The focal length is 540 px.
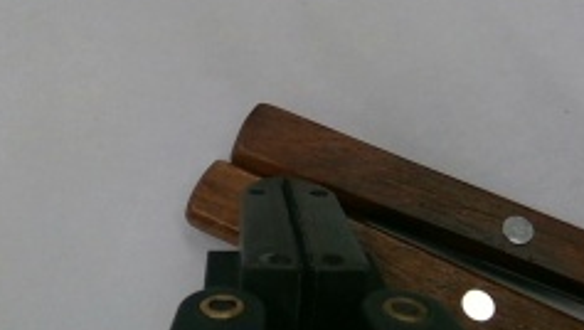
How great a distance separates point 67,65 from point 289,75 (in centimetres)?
5.9

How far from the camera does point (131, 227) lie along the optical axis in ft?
0.39

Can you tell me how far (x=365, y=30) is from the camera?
0.14 metres

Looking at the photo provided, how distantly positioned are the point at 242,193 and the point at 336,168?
0.02m

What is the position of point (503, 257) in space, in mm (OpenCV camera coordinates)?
(41, 18, 110)

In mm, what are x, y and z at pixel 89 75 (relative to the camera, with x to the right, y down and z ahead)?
(-53, -24, 136)

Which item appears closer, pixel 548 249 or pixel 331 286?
pixel 331 286

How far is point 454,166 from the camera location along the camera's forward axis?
0.13 m

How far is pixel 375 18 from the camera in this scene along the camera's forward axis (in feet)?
0.47

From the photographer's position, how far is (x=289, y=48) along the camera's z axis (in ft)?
0.46

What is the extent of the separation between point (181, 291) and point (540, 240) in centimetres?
7.3

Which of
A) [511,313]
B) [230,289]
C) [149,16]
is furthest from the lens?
[149,16]

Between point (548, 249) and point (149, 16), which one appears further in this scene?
point (149, 16)

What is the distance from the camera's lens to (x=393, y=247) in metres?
0.09

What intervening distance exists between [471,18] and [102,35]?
0.320ft

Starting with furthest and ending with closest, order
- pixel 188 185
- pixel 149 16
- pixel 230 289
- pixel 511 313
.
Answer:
pixel 149 16 → pixel 188 185 → pixel 511 313 → pixel 230 289

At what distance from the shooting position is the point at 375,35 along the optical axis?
0.468ft

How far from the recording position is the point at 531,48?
141 millimetres

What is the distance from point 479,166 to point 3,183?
11.2 cm

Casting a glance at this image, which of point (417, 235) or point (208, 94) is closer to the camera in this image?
point (417, 235)

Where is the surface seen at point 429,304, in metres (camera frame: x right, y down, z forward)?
(0.017, 0.017, 0.069)

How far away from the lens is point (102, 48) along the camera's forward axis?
0.14m

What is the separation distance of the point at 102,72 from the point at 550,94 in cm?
11.1
